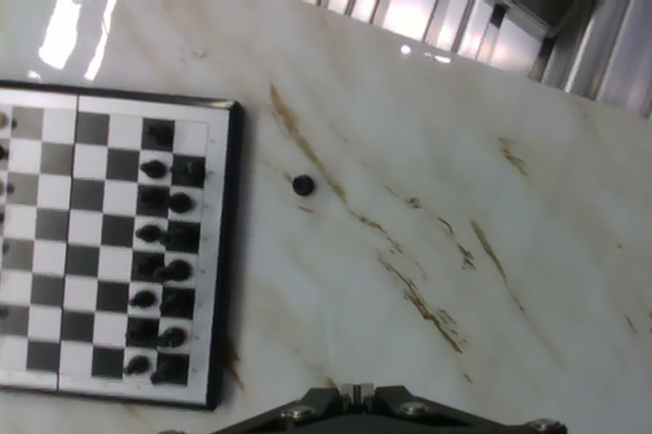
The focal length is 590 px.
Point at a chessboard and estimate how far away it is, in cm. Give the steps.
Location: (91, 172)
Edge pixels: (70, 393), (93, 91)
Apparent size = √((93 - 70)² + (393 - 91)²) = 303 px
True size ≈ 20.9 cm
Distance = focal length × true size / apparent size = 590 × 20.9 / 303 = 40.7 cm
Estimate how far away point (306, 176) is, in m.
0.418
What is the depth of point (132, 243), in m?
0.411
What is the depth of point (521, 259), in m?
0.417
